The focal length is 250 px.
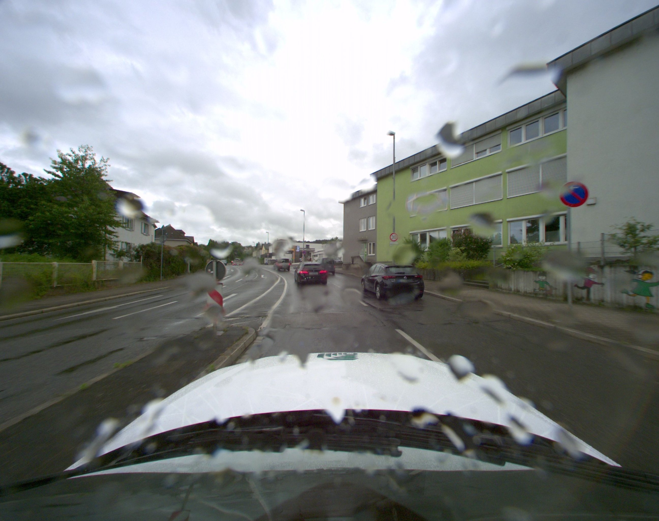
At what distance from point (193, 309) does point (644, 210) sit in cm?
1619

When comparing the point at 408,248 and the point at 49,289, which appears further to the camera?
the point at 408,248

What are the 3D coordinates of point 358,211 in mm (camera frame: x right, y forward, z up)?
(3363, 33507, 6380)

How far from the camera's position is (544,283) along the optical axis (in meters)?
8.66

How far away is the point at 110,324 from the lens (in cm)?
650

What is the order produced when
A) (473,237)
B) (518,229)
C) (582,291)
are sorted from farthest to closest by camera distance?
(518,229)
(473,237)
(582,291)

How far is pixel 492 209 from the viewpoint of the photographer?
1699 cm

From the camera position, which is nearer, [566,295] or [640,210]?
[566,295]

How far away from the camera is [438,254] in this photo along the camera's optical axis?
16612mm

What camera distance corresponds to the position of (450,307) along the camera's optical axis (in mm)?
8098

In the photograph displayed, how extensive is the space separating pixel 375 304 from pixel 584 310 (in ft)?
18.1

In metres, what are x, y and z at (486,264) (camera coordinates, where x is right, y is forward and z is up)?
(8.77, 14.21, -0.30)

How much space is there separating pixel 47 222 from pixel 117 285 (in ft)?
17.0

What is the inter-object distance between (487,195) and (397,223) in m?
8.30

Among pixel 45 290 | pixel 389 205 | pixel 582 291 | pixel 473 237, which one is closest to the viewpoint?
pixel 582 291

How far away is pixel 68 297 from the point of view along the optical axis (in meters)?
10.5

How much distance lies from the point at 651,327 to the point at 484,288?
6882 millimetres

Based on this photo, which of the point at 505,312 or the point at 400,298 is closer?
the point at 505,312

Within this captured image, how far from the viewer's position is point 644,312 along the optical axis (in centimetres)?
609

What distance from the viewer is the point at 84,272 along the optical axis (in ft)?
41.3

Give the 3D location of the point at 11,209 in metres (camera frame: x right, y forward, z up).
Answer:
(-17.24, 13.18, 2.59)

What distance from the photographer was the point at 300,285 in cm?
1440

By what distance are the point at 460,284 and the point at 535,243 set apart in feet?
19.1
